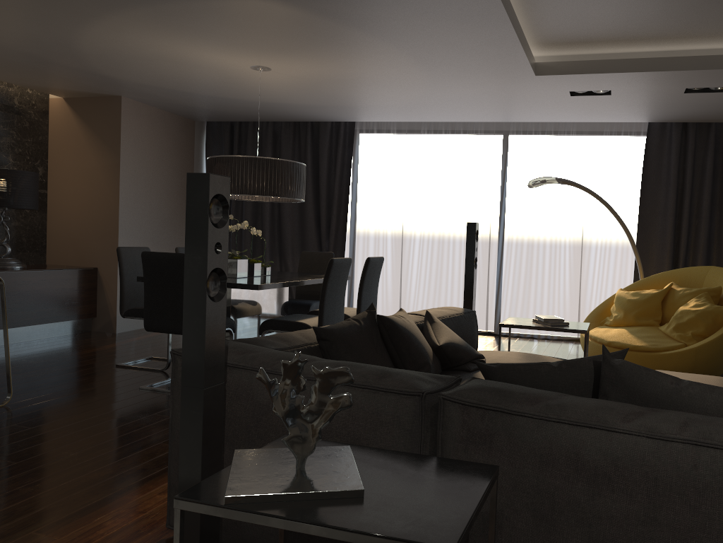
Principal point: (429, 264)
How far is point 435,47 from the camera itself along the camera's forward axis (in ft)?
14.5

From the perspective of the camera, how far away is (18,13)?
13.4ft

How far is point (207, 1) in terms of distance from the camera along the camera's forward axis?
12.3ft

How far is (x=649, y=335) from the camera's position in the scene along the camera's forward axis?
502 cm

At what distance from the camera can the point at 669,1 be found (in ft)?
12.9

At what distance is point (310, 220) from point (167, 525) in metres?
5.76

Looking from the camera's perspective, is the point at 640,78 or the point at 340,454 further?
the point at 640,78

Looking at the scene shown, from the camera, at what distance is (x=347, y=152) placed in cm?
775

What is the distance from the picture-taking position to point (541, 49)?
16.3ft

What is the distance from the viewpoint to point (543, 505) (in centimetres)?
159

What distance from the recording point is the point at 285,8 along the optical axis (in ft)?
12.5

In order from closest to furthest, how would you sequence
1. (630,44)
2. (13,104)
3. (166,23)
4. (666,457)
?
(666,457) < (166,23) < (630,44) < (13,104)

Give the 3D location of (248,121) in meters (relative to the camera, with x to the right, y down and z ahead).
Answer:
(-2.23, -1.77, 7.65)

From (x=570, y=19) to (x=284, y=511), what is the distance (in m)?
3.97

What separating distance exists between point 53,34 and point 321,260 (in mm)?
2911

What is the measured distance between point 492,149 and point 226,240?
6095 mm

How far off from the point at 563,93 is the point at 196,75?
3.29m

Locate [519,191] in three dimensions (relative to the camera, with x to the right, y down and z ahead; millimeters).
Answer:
(1084, -887, 7519)

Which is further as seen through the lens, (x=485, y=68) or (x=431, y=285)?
(x=431, y=285)

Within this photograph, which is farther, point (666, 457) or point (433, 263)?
point (433, 263)

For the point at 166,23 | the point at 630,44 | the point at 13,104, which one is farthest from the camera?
the point at 13,104

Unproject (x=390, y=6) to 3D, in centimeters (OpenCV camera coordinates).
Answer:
(-23, -154, 369)

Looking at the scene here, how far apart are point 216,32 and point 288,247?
150 inches
